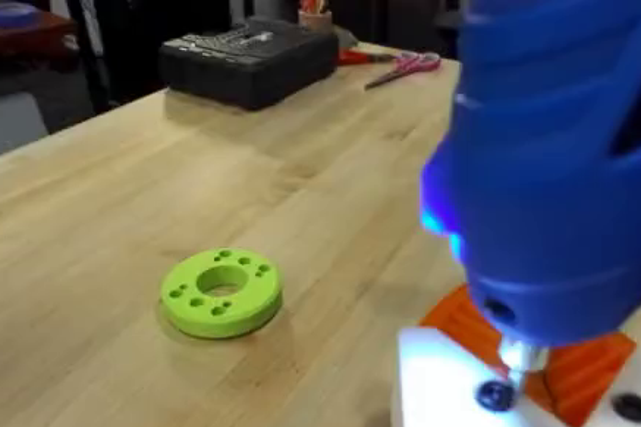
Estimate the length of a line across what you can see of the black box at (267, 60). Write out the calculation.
Real size ≈ 26.8 cm
Edge pixels: (169, 85), (338, 43)
Size in the image = √((338 − 169)² + (85 − 43)²) = 174 px
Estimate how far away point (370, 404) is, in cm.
34.9
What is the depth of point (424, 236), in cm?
50.8
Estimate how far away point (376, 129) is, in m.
0.699
